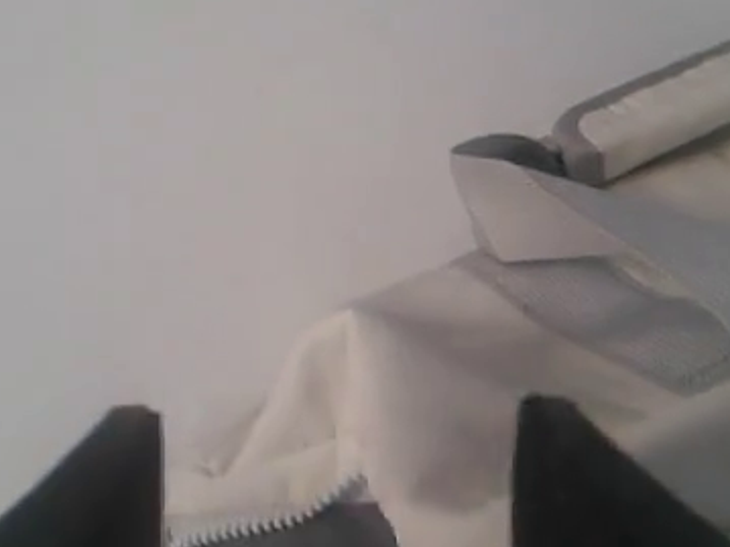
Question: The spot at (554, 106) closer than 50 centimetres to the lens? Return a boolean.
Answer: True

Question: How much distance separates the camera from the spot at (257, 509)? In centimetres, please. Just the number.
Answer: 28.1

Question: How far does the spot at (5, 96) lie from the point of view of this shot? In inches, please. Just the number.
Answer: 15.2

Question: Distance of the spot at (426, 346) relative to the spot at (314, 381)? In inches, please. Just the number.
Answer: 1.7

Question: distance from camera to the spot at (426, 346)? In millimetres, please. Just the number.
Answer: 256

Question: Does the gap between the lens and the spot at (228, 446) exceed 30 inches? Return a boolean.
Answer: False

